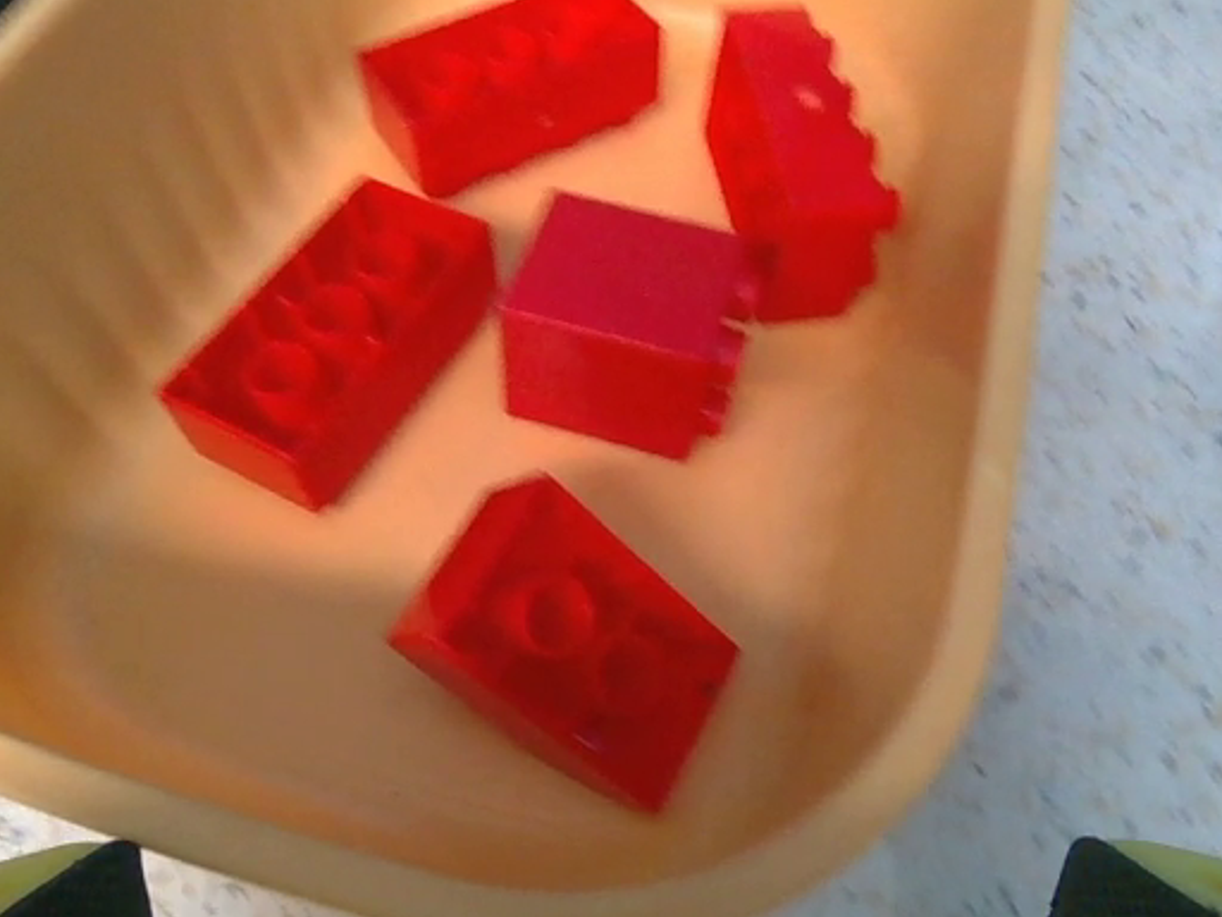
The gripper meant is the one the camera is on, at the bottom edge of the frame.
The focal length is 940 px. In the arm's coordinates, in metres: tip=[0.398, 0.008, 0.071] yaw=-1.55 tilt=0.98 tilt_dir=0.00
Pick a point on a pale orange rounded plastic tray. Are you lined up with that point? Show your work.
Pale orange rounded plastic tray: pixel (108, 610)
Where the gripper would land if it went straight down: (599, 891)
Gap right in the image ≈ -0.089 m
Gap up in the image ≈ 0.059 m
Image right, in the arm's axes = (cos(yaw), sin(yaw)) = (cos(-1.55), sin(-1.55)) = (0.021, -1.000)
Image up, in the arm's axes = (-sin(yaw), cos(yaw)) = (1.000, 0.021)
Move = gap right * image right + gap up * image up = -0.089 * (0.021, -1.000) + 0.059 * (1.000, 0.021) = (0.057, 0.090) m
Goal = tip + move = (0.398, 0.008) + (0.057, 0.090) = (0.455, 0.098) m
Distance to move = sqrt(0.057^2 + 0.090^2) = 0.107 m
Lined up (within 0.02 m)? 0.107 >= 0.02, so no
